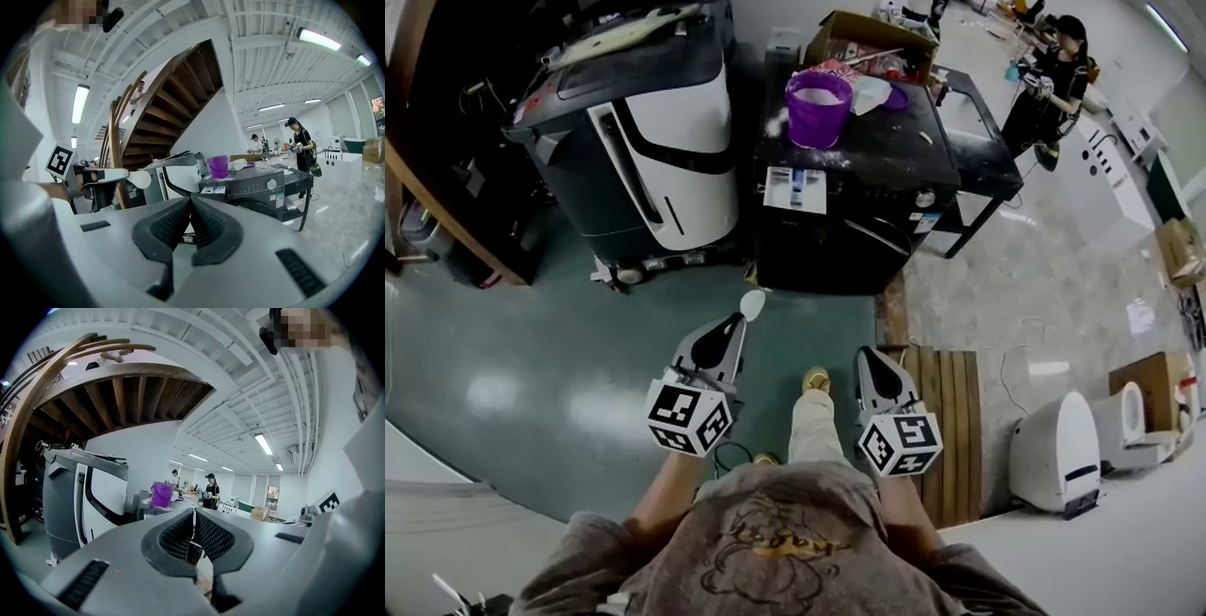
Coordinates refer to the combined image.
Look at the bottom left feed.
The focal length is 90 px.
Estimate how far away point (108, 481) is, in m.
0.481
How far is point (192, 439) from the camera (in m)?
3.339
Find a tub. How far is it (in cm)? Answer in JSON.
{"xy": [161, 494], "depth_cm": 60.5}
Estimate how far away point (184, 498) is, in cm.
107.0
